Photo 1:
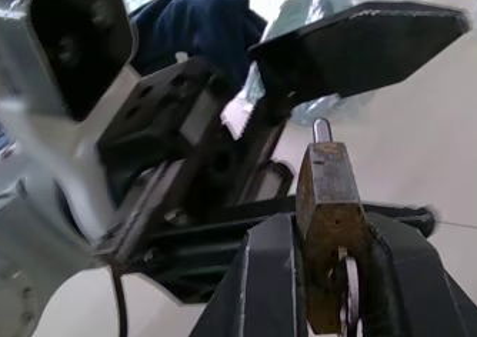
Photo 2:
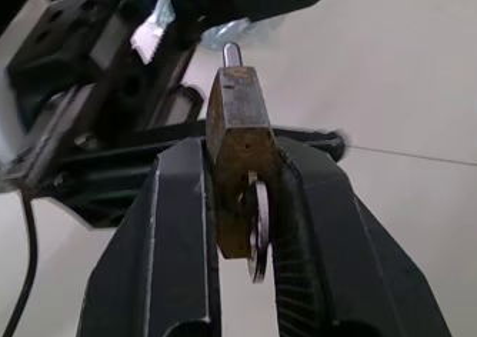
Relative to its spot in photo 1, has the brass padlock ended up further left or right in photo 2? left
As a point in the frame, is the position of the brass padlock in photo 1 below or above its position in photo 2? below
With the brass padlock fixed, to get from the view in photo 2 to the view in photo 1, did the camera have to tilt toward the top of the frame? yes
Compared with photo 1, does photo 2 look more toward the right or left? right
